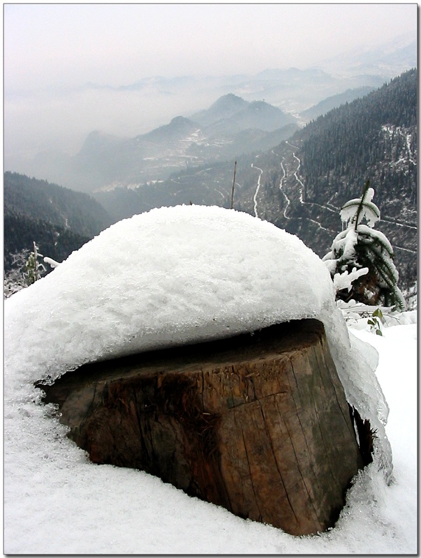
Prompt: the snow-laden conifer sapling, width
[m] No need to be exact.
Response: 0.3

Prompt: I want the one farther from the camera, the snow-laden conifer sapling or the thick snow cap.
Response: snow-laden conifer sapling

